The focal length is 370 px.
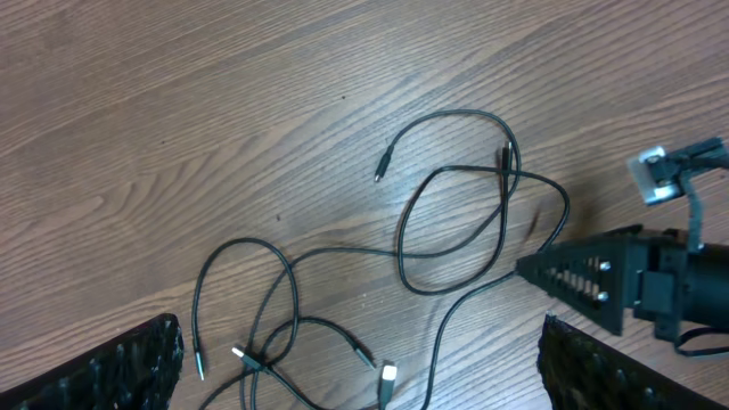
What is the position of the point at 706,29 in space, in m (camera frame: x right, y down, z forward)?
(0.363, -0.188, 0.392)

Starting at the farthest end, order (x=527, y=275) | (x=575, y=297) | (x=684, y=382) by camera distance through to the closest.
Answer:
(x=684, y=382), (x=527, y=275), (x=575, y=297)

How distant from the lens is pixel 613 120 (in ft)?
1.29

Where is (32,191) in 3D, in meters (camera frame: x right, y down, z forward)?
(-0.371, -0.015, 0.408)

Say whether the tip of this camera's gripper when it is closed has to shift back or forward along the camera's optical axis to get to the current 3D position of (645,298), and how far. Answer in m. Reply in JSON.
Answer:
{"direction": "forward", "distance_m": 0.145}

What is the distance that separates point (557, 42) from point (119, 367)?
462 millimetres

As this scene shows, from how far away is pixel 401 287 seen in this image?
397mm

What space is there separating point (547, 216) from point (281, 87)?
31.8 centimetres

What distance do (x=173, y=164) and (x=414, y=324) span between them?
1.030 ft

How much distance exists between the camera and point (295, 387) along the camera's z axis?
0.40m

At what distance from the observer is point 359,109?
40.0 cm

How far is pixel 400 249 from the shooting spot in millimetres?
395

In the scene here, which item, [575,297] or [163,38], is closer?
[575,297]

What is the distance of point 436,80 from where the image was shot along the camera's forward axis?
399 mm

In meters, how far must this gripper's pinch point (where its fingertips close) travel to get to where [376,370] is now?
0.34

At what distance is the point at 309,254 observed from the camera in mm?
396

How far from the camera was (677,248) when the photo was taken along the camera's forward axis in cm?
23.2

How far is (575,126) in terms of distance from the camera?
1.295 feet

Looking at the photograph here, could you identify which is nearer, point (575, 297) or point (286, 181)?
point (575, 297)

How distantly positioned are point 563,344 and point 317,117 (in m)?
0.35

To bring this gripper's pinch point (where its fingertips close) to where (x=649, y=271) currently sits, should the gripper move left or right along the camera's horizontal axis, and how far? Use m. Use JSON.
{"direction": "right", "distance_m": 0.187}

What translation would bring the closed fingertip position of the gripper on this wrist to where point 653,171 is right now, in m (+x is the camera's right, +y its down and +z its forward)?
(0.204, -0.058, 0.164)

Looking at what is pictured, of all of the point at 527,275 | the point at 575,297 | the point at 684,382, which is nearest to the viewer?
the point at 575,297

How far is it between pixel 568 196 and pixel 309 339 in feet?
1.04

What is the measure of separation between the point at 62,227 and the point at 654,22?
68.4 cm

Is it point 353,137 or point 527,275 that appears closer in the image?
point 527,275

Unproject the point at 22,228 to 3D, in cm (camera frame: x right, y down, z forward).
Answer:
(-38.2, 2.5, 40.8)
